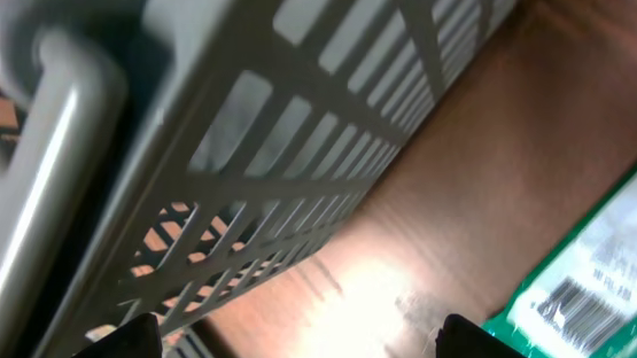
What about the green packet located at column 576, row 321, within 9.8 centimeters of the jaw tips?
No.
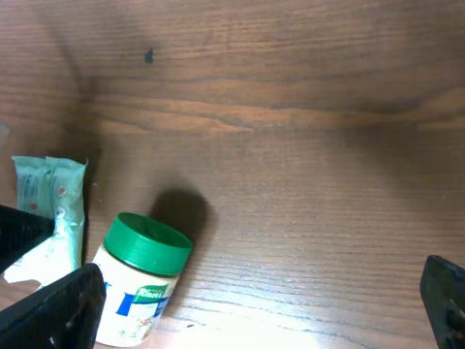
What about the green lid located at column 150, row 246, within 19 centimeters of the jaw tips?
Yes.
